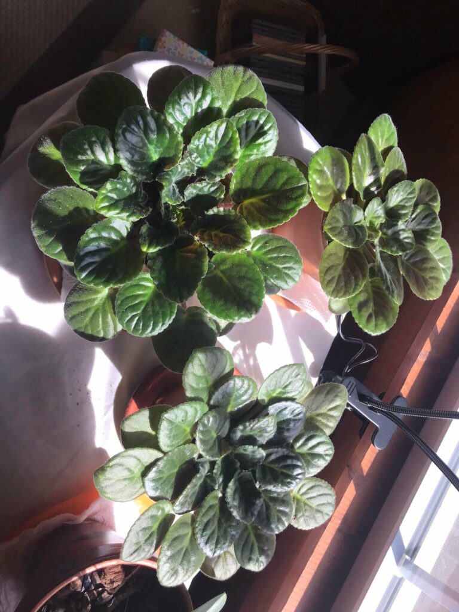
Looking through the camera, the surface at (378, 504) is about 1012 mm away.
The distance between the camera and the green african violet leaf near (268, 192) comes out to 566 mm.
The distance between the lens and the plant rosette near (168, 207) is 569 mm.
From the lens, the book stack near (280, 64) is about 1280 mm away.
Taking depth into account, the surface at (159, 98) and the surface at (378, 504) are 700 mm apart.
